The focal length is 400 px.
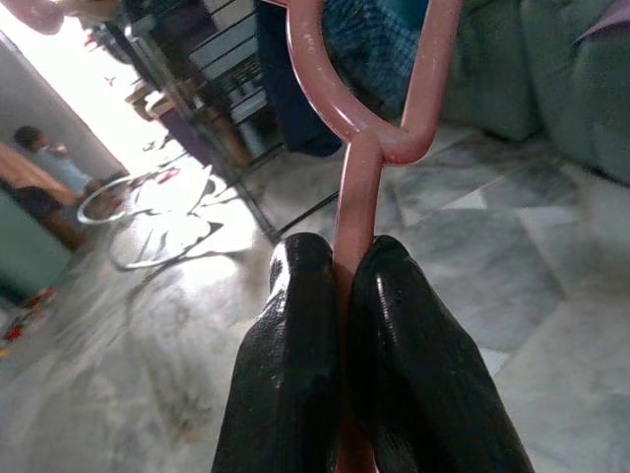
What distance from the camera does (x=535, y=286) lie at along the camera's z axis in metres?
0.907

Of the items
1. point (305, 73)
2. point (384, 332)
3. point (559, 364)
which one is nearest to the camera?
point (384, 332)

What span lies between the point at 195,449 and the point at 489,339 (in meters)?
0.754

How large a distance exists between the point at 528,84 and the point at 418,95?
114.8 cm

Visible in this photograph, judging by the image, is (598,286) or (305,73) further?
(598,286)

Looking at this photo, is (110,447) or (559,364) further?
(110,447)

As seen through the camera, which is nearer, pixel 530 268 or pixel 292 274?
pixel 292 274

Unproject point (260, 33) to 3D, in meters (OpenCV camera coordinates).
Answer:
(-0.118, -0.412, 0.814)

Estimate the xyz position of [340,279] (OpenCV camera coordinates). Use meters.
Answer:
(0.004, 0.009, 0.083)

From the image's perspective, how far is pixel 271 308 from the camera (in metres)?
0.068

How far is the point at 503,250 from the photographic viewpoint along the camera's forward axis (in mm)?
1003

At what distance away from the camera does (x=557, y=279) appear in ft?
2.945

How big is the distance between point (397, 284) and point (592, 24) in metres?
1.008

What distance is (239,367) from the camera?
64mm

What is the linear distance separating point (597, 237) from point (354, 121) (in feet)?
3.410

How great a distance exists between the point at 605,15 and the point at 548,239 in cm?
47.9

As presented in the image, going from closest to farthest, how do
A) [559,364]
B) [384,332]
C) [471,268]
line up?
1. [384,332]
2. [559,364]
3. [471,268]

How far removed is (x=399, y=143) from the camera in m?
0.097

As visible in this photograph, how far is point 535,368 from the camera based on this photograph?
0.807 m

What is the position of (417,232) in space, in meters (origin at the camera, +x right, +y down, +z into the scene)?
(0.294, -0.010, 1.189)

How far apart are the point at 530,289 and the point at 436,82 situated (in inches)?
36.77

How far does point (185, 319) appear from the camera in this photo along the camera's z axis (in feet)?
4.595

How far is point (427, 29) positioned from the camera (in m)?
0.107
